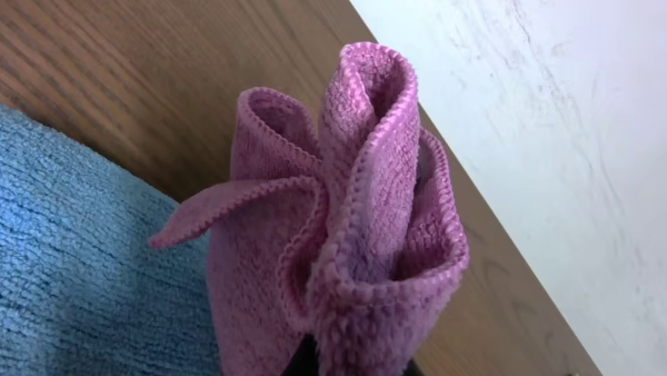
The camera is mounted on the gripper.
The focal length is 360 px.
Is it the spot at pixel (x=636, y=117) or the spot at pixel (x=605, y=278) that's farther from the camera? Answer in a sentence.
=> The spot at pixel (x=605, y=278) is farther.
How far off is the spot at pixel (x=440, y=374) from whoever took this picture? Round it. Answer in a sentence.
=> The camera is 38 cm from the spot at pixel (x=440, y=374).
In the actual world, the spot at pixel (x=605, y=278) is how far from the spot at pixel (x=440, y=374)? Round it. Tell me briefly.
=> About 45 cm apart.
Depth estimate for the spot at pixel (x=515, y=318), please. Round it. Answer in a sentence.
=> It's about 54 cm away.
